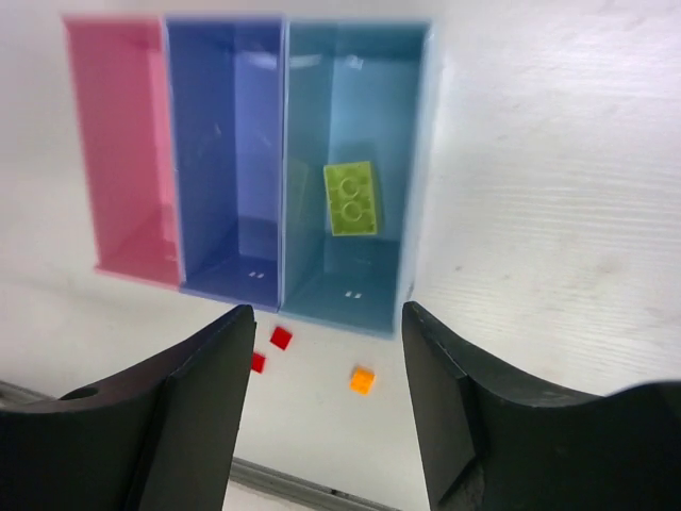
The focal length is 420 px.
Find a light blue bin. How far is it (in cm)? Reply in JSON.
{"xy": [355, 75], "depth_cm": 27.3}
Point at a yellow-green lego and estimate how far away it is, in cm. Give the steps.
Position in the image: (351, 197)
Endpoints: (347, 163), (354, 234)
Apparent size = sqrt((354 - 347)^2 + (234 - 163)^2) = 71 px
True size ≈ 4.7 cm
Distance = focal length * true size / apparent size = 420 * 4.7 / 71 = 27.8 cm
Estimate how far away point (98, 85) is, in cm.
27.8
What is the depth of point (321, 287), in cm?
29.6
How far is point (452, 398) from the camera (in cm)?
8.0
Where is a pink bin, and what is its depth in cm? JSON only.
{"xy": [117, 53], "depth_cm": 28.7}
